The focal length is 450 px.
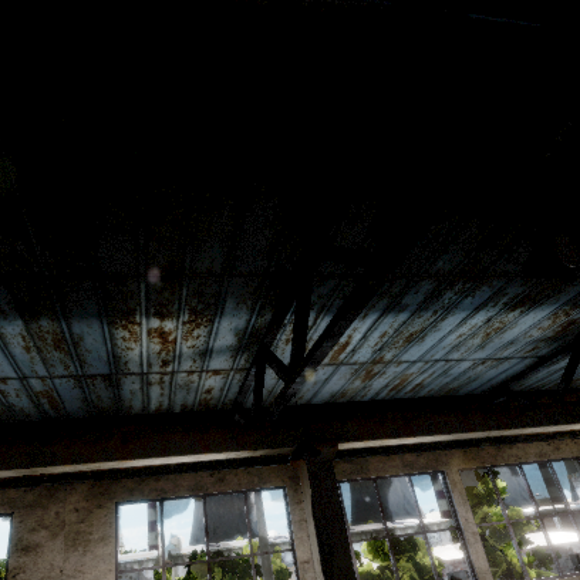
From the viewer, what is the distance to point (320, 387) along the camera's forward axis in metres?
10.4

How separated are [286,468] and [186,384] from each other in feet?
10.6

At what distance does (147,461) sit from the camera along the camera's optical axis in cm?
683

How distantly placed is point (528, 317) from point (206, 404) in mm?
6753

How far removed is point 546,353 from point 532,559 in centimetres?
2283

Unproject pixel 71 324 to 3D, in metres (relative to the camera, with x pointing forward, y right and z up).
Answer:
(6.39, -3.24, -0.55)

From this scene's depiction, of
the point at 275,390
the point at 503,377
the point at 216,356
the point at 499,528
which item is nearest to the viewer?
the point at 216,356

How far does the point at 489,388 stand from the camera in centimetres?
1257

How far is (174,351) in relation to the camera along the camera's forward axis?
7.67 m

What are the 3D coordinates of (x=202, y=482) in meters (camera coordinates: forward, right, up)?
(9.52, -1.96, -4.31)

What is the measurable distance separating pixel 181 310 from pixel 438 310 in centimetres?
438

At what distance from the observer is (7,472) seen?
20.3 feet

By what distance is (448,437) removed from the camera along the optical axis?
8.59 meters

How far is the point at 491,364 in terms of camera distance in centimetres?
1091

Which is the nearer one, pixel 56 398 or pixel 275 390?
pixel 56 398

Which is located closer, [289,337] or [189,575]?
[289,337]

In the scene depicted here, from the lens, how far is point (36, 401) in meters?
8.43

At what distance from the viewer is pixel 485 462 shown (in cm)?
1170

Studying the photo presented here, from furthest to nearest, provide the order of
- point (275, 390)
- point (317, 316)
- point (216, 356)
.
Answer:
1. point (275, 390)
2. point (216, 356)
3. point (317, 316)

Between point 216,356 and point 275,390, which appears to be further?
point 275,390

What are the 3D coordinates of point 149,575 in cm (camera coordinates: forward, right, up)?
(4304, -1452, -2968)

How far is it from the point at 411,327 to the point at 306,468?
3.16 meters

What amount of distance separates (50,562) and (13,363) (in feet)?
13.7
